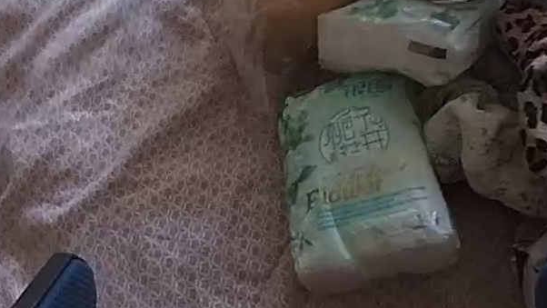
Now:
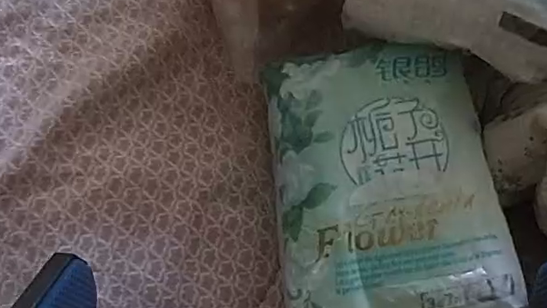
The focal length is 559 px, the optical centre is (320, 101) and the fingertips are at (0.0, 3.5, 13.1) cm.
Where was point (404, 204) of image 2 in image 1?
[359, 172]
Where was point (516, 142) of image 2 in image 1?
[439, 127]
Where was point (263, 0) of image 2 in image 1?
[266, 57]
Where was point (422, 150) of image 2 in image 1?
[371, 137]
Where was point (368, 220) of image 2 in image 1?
[336, 183]
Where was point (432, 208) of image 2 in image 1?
[378, 172]
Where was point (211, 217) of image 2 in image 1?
[245, 202]
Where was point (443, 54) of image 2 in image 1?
[388, 77]
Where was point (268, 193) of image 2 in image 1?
[283, 184]
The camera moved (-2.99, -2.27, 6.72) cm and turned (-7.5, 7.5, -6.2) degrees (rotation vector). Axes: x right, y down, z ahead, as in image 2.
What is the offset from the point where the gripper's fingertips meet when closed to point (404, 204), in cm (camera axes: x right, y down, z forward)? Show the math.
In image 1: (359, 172)
Lens distortion: small
Without the rotation = (359, 172) rotated by (7.5, -7.5, 6.2) degrees = (282, 98)
Shift in x = 282 − 404 = -122 px
Pixels from centre = 282 − 320 = -38 px
Depth = (focal length × move right − pixels from centre × move ahead) ÷ shift = (559 × (-2.99) − (-38) × 6.72) ÷ (-122) = (-1671.41 − (-255.36)) ÷ (-122) = -1416.05 ÷ (-122) = 11.6 cm
Right of the camera = (x − centre x) × depth ÷ focal length = (404 − 320) × 11.6 ÷ 559 = 1.7 cm
Down from the camera = (y − centre y) × depth ÷ focal length = (204 − 101) × 11.6 ÷ 559 = 2.1 cm
From the fingertips = (right, down, depth) − fingertips = (1.7, 2.1, 11.6) − (0.0, 3.5, 13.1) = (1.7, -1.4, -1.5) cm
Between the fingers? maybe
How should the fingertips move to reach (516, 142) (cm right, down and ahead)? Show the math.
In image 1: (439, 127)
Lens distortion: small
Without the rotation = (439, 127) rotated by (7.5, -7.5, 6.2) degrees = (365, 63)
Shift in x = 365 − 516 = -151 px
Pixels from centre = 365 − 320 = 45 px
Depth = (focal length × move right − pixels from centre × move ahead) ÷ shift = (559 × (-2.99) − 45 × 6.72) ÷ (-151) = (-1671.41 − 302.4) ÷ (-151) = -1973.81 ÷ (-151) = 13.1 cm
Right of the camera ≈ 4.8 cm
Down from the camera ≈ 1.0 cm
From the fingertips = (right, down, depth) − fingertips = (4.8, 1.0, 13.1) − (0.0, 3.5, 13.1) = (4.8, -2.5, 0.0) cm
Between the fingers? no
